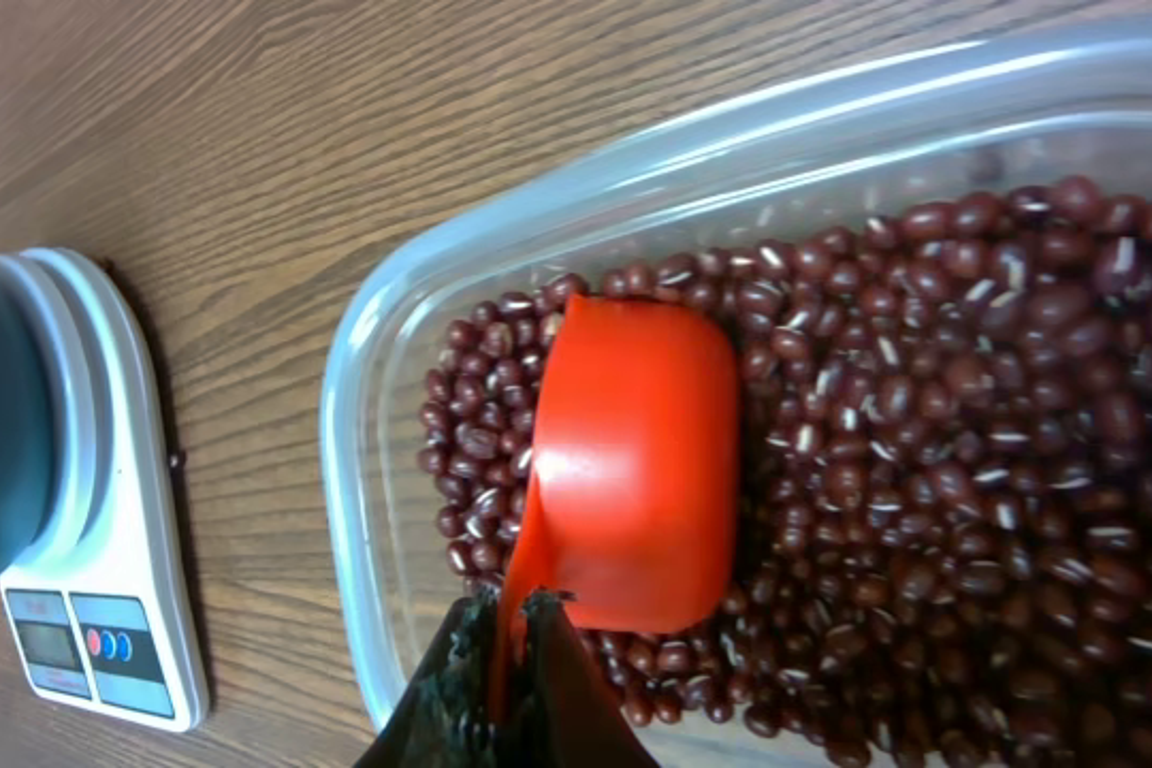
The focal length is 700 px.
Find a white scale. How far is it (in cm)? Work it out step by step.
Location: (92, 585)
Edge pixels: (37, 248), (116, 715)
Apparent size = sqrt((116 - 37)**2 + (715 - 248)**2) = 474 px
Real size ~ 21.7 cm
Depth = focal length * real size / apparent size = 700 * 21.7 / 474 = 32.0 cm
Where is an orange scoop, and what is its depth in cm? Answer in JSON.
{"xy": [628, 521], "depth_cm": 11.3}
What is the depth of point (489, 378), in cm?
13.9
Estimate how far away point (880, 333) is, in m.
0.116
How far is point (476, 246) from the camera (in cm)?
11.7
